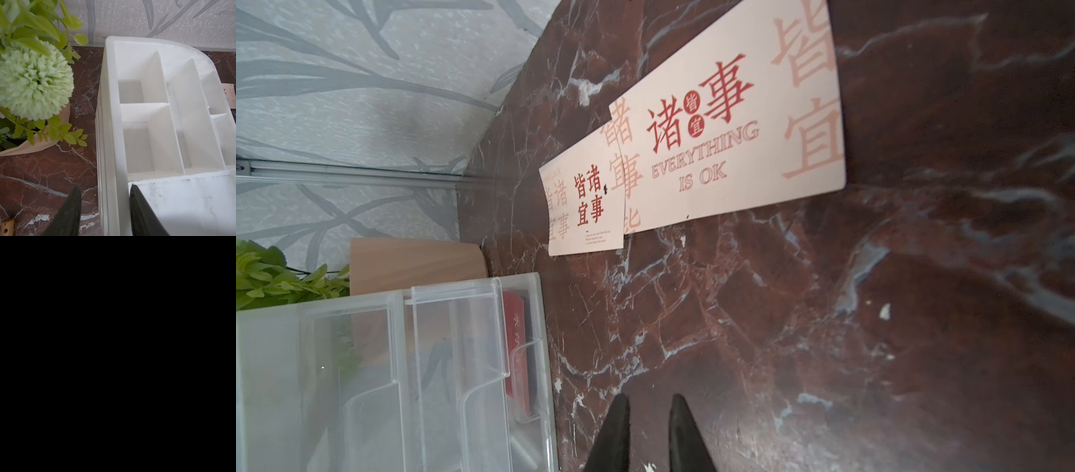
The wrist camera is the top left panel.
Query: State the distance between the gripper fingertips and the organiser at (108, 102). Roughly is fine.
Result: 7 cm
